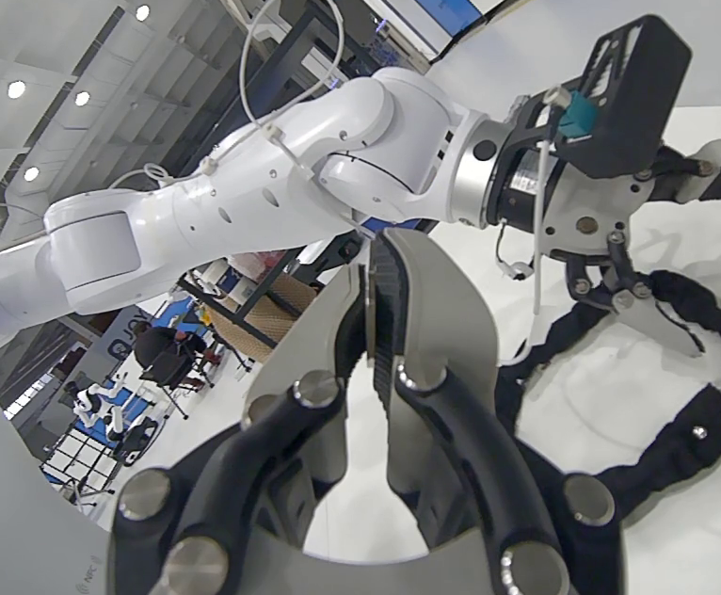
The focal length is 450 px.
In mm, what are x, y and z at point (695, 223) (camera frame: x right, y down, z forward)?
(284, -62, 359)

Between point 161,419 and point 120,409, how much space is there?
49.6 centimetres

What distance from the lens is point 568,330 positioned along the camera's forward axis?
39.1 centimetres

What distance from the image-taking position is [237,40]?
6.912 m

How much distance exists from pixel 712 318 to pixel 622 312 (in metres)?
0.086

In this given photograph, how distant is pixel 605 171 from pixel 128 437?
6.259m

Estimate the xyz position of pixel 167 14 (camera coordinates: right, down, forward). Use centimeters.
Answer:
(-275.1, -393.7, 599.0)

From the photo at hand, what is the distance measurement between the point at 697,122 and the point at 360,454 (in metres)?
0.534

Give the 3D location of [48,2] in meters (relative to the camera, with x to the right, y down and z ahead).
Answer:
(-3.181, -2.965, 4.262)

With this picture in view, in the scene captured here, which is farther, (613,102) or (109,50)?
(109,50)

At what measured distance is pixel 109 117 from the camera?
6.545 m

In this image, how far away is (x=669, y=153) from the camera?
0.821ft

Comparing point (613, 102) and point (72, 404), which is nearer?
point (613, 102)

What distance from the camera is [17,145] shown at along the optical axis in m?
5.349

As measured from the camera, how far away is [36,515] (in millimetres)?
428

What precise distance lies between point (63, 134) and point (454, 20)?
5.411 metres

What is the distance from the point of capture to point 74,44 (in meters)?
4.996

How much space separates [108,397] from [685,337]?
6279 mm

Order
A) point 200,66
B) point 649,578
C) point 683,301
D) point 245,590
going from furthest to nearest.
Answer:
point 200,66 → point 683,301 → point 649,578 → point 245,590

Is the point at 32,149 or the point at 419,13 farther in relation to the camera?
the point at 32,149

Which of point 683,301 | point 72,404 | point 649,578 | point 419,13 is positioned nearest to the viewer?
point 649,578

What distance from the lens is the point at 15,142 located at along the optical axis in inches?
207.99

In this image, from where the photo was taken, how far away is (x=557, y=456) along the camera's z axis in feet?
1.130
